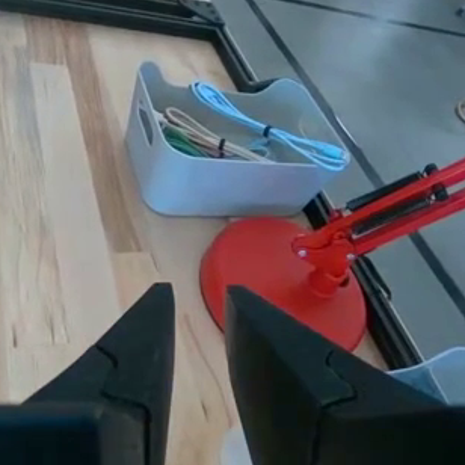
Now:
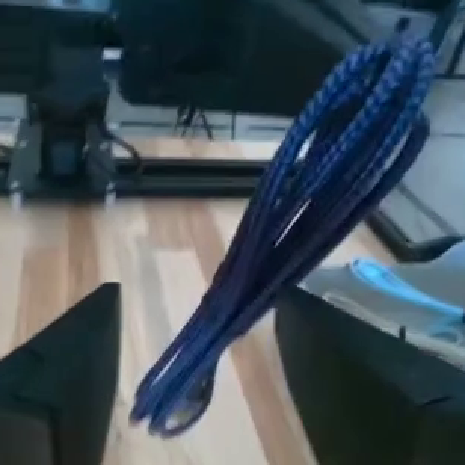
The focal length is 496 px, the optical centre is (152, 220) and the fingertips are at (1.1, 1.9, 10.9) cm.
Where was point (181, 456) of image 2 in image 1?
[35, 211]
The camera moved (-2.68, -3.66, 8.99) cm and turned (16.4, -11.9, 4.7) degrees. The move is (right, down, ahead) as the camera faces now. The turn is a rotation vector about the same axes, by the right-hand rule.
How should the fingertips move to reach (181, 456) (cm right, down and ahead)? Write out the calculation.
Match in image 1: (35, 211)
Lens distortion: small
With the camera's turn undone = (35, 211) rotated by (-16.4, 11.9, -4.7) degrees = (144, 361)
Disparity in y = 361 - 456 = -95 px
Pixels from centre = 361 - 220 = 141 px
Depth = (focal length × move down - pixels from centre × move ahead) / disparity = (496 × (-3.66) - 141 × 8.99) / (-95) = (-1815.36 - 1267.59) / (-95) = -3082.95 / (-95) = 32.5 cm
Right of the camera = (x - centre x) × depth / focal length = (181 - 152) × 32.5 / 496 = 1.9 cm
Down from the camera = (y - centre y) × depth / focal length = (456 - 220) × 32.5 / 496 = 15.5 cm
Offset = (right, down, depth) - fingertips = (1.9, 15.5, 32.5) - (1.1, 1.9, 10.9) = (0.8, 13.6, 21.6) cm
Is that point where the fingertips would close? no
